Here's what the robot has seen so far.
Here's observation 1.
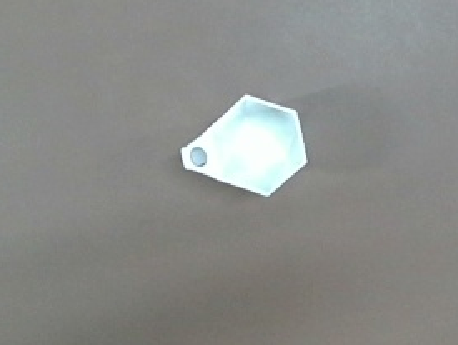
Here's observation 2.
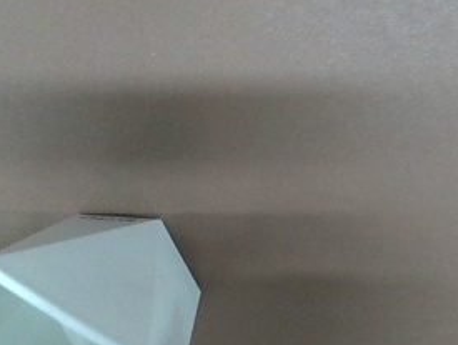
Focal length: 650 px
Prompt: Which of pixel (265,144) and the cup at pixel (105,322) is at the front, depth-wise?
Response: The cup at pixel (105,322)

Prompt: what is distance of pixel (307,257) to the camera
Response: 24.2 centimetres

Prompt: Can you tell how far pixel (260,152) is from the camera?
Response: 23.7 centimetres

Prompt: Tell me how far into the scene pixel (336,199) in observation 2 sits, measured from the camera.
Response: 23.6 centimetres

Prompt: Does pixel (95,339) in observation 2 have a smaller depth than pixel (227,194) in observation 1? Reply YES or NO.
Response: YES

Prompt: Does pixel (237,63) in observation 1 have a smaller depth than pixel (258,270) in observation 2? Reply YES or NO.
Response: NO

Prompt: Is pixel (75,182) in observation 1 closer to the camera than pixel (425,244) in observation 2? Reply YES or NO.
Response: NO

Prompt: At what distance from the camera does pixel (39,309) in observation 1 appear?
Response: 70.9 centimetres

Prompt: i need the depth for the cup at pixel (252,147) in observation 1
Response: 64.9 centimetres

